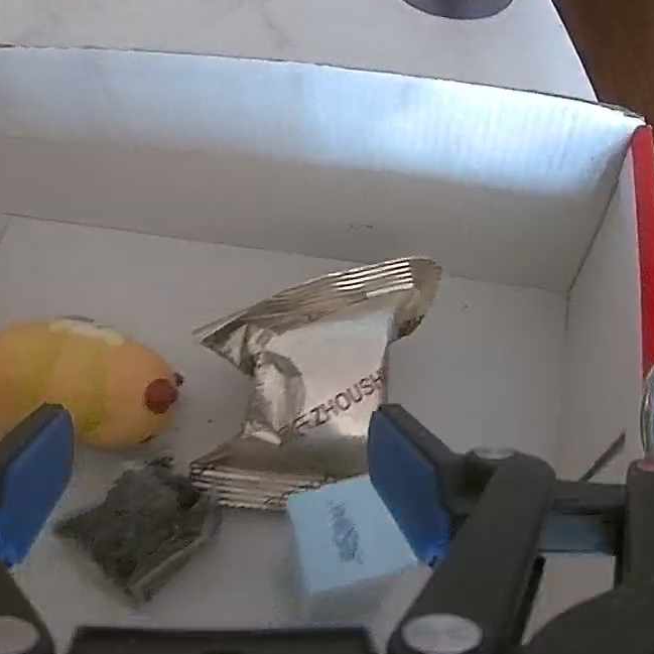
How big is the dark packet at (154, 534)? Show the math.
Actual size ~ 3.8 cm
Opposite edges: (107, 489), (185, 563)
Apparent size = sqrt((185 - 107)**2 + (563 - 489)**2) = 108 px
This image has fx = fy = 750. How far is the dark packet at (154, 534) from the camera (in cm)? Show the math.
Depth = focal length * actual size / apparent size = 750 * 3.8 / 108 = 26.4 cm
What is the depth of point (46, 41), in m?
0.46
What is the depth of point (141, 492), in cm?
25.2
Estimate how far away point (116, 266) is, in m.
0.35
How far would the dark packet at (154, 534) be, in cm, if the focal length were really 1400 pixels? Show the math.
Depth = focal length * actual size / apparent size = 1400 * 3.8 / 108 = 49.3 cm
